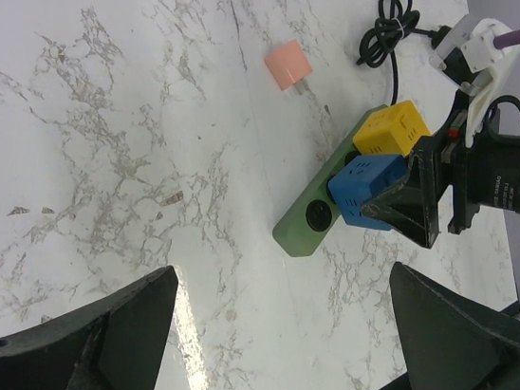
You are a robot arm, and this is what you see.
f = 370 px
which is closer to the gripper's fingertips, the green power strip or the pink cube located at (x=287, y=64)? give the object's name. The green power strip
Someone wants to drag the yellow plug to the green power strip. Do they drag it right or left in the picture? Left
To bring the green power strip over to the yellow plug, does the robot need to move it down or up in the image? Up
